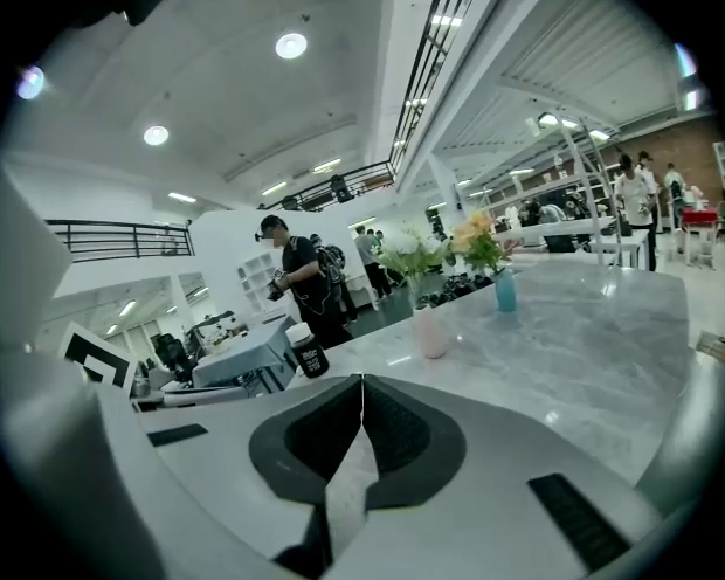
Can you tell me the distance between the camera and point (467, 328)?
17.40 inches

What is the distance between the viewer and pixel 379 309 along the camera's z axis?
132.03 inches

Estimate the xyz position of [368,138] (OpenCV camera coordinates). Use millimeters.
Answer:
(185, -4561, 4343)

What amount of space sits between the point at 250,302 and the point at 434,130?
4.544m

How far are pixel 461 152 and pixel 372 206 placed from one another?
8.721 feet

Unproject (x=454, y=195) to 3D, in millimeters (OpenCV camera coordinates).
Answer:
(1504, -1548, 2501)

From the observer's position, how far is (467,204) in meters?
2.506

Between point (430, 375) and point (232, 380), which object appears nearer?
point (430, 375)

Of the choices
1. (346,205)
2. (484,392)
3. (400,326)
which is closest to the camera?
(484,392)

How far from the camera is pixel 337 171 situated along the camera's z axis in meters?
4.779

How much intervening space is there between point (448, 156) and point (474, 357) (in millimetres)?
3593

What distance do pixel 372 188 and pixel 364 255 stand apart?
2359 mm

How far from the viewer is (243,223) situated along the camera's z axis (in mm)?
3215

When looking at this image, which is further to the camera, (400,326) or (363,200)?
(363,200)

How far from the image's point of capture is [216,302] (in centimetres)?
323.1

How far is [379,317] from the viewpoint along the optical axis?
9.628ft

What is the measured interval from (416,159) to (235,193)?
5.334m

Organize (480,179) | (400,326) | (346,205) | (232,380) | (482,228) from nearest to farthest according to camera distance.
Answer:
(482,228), (400,326), (232,380), (480,179), (346,205)

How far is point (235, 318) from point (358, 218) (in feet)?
13.030

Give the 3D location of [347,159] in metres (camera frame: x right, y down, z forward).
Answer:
(-0.458, -4.032, 4.715)

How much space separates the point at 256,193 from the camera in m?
4.630

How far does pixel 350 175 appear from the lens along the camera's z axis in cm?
482.0

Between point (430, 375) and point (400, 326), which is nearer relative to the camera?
point (430, 375)
